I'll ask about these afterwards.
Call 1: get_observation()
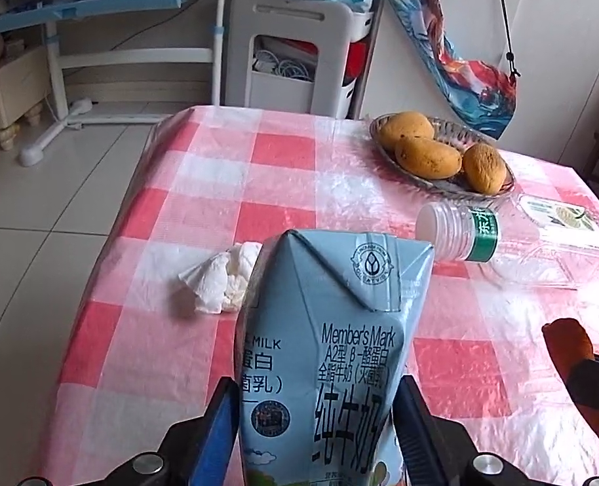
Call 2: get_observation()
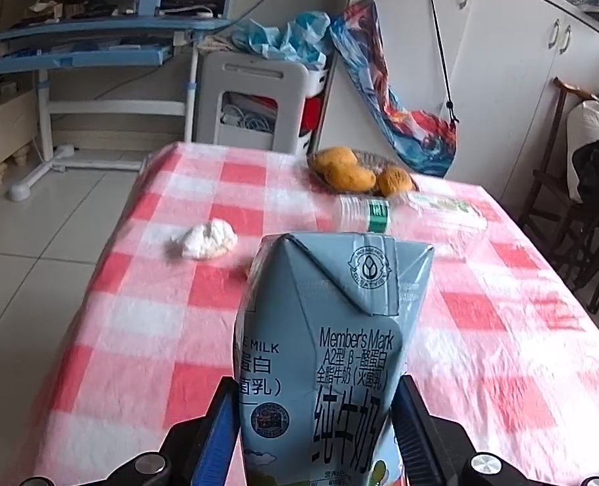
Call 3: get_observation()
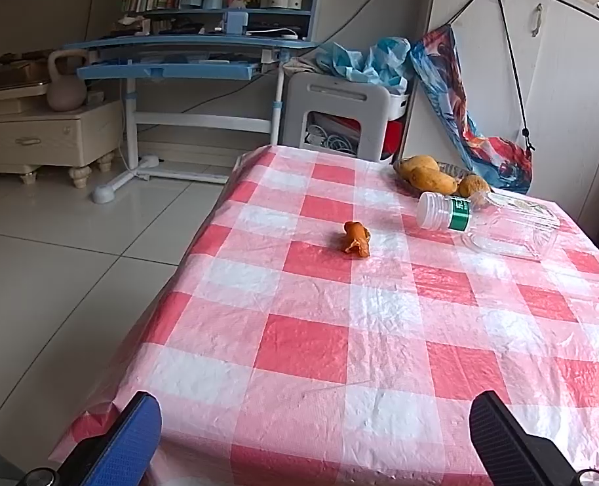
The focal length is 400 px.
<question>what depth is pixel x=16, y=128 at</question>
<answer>130.8 centimetres</answer>
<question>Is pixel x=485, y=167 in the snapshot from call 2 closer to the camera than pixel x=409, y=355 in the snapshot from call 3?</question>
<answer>nope</answer>
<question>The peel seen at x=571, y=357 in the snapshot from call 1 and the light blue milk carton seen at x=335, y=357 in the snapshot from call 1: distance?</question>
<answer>10.6 centimetres</answer>
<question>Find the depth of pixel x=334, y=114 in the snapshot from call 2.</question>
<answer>130.0 centimetres</answer>
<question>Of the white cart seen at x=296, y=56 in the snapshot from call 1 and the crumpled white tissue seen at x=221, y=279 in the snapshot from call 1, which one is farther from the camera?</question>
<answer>the white cart</answer>
